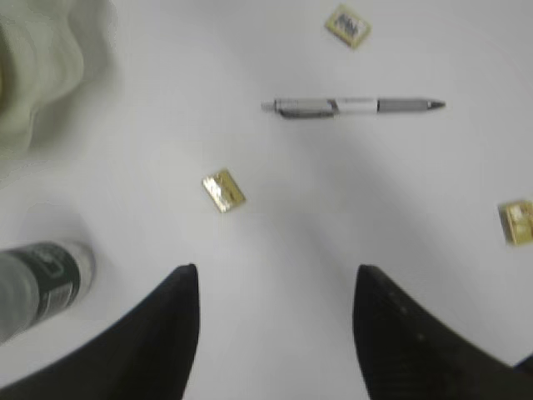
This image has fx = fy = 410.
Align with the bottle located at [45, 277]: left or right? -> Left.
Going 0.2 m along the direction the fingers point: short of the bottle located at [45, 277] still? -> No.
